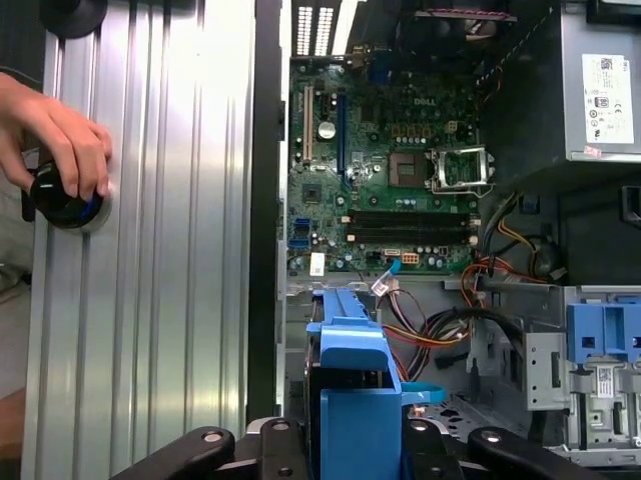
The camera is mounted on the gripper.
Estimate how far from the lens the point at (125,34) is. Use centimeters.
46.8 centimeters
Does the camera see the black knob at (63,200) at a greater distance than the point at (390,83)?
No
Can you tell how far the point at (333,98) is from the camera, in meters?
0.454 meters
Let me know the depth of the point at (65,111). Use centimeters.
41.1 centimeters
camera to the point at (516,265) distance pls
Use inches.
18.5 inches
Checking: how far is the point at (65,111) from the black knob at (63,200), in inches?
3.7 inches
